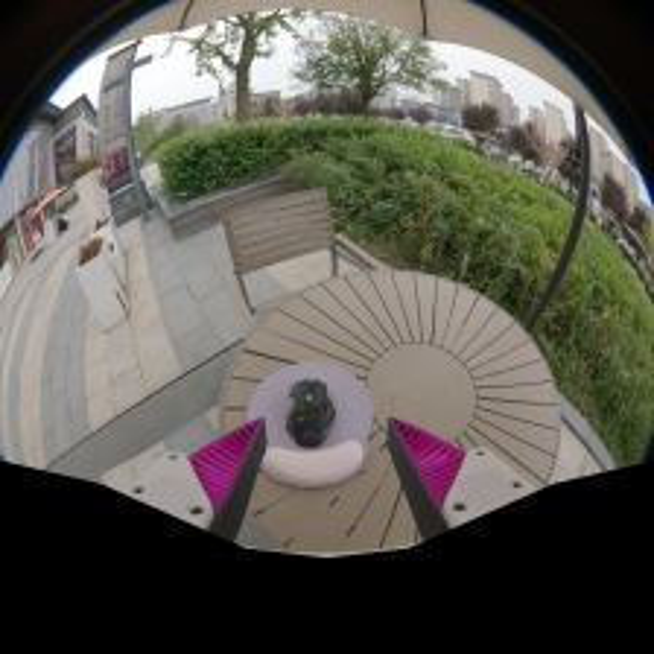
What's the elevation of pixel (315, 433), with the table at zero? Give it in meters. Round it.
Approx. 0.04 metres.
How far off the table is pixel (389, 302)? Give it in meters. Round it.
Approx. 0.00 metres.
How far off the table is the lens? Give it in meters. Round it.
Approx. 0.45 metres.
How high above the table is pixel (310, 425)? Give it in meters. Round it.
Approx. 0.05 metres.
